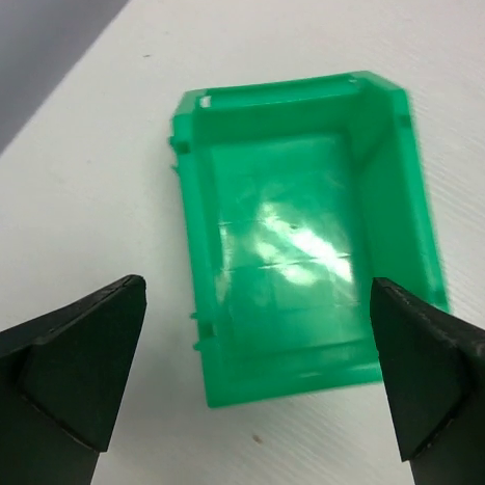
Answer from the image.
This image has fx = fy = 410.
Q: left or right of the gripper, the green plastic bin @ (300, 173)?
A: Right
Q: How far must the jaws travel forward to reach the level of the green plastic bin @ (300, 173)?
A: Approximately 13.0cm
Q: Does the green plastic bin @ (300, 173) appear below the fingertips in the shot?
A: No
